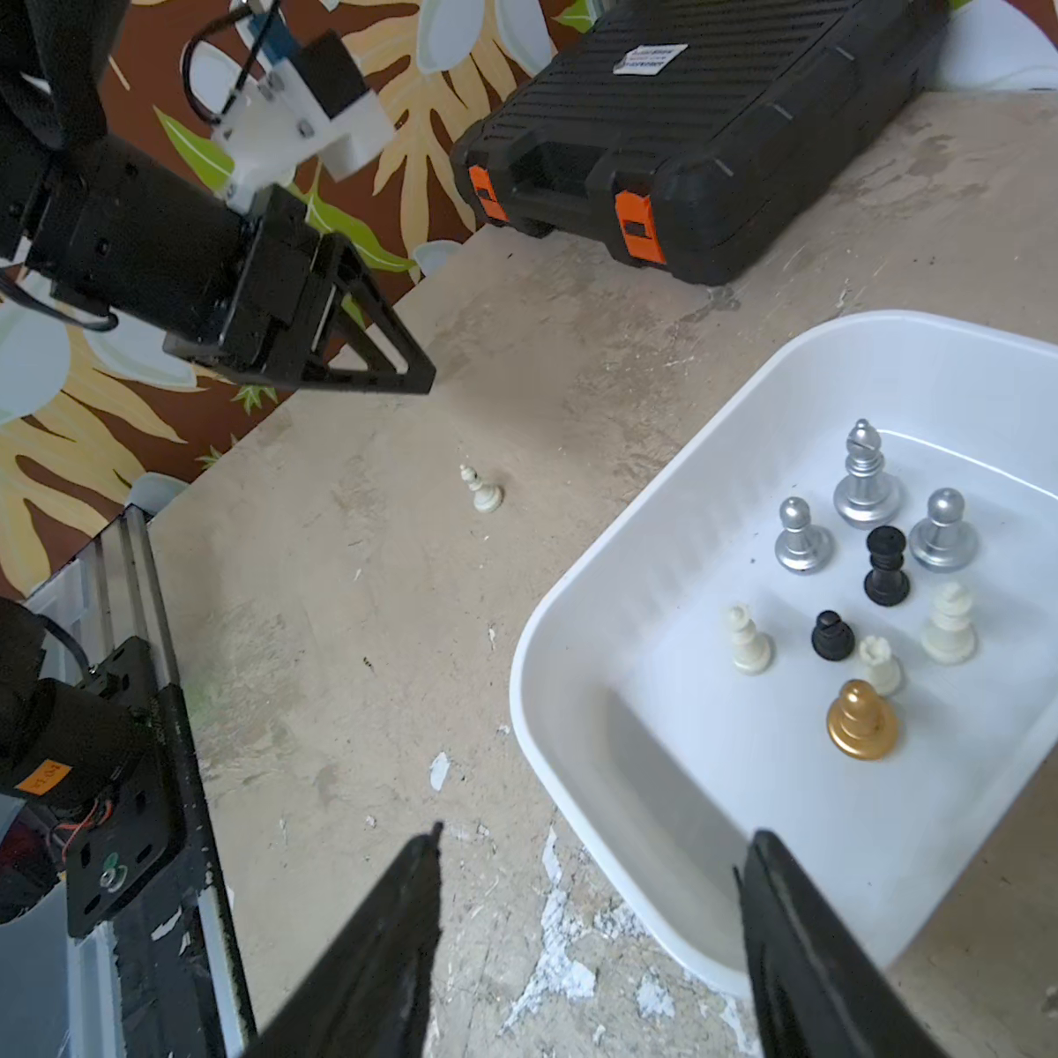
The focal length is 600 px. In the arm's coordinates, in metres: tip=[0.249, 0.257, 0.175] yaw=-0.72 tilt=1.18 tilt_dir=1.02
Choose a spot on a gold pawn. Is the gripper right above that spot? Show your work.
Gold pawn: at (864, 729)
Where the gripper would land: (720, 948)
Gap right in the image ~ 0.055 m
Gap up in the image ~ 0.068 m
Image right, in the arm's axes = (cos(yaw), sin(yaw)) = (cos(-0.72), sin(-0.72)) = (0.752, -0.659)
Image up, in the arm's axes = (-sin(yaw), cos(yaw)) = (0.659, 0.752)
Move = gap right * image right + gap up * image up = 0.055 * (0.752, -0.659) + 0.068 * (0.659, 0.752) = (0.086, 0.015) m
Target = tip + move = (0.249, 0.257) + (0.086, 0.015) = (0.335, 0.272) m
Distance to move = sqrt(0.086**2 + 0.015**2) = 0.087 m
Lined up (within 0.02 m)? 0.087 >= 0.02, so no
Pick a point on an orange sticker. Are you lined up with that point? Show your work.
Orange sticker: at (53, 769)
Where the gripper would land: (720, 948)
Gap right in the image ~ -0.386 m
Gap up in the image ~ 0.093 m
Image right, in the arm's axes = (cos(yaw), sin(yaw)) = (cos(-0.72), sin(-0.72)) = (0.752, -0.659)
Image up, in the arm's axes = (-sin(yaw), cos(yaw)) = (0.659, 0.752)
Move = gap right * image right + gap up * image up = -0.386 * (0.752, -0.659) + 0.093 * (0.659, 0.752) = (-0.229, 0.324) m
Target = tip + move = (0.249, 0.257) + (-0.229, 0.324) = (0.020, 0.581) m
Distance to move = sqrt((-0.229)**2 + 0.324**2) = 0.397 m
Lined up (within 0.02 m)? 0.397 >= 0.02, so no
